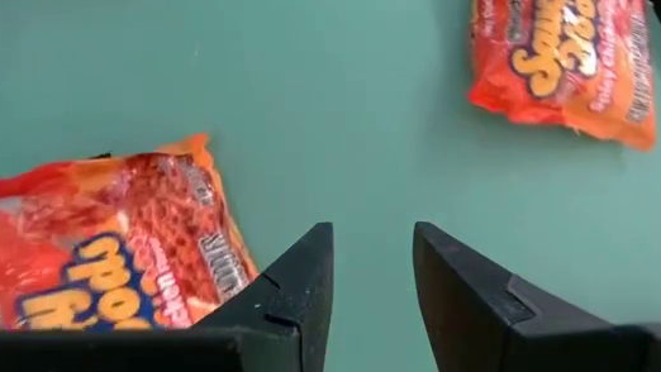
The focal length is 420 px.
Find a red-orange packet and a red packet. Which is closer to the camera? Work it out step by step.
Red-orange packet: at (107, 253), depth ≈ 17.5 cm
Red packet: at (569, 37), depth ≈ 23.5 cm
Compare the depths: 17.5 < 23.5
Closer: red-orange packet
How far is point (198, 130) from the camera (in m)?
0.238
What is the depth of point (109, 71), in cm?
24.1
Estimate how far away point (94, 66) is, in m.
0.241
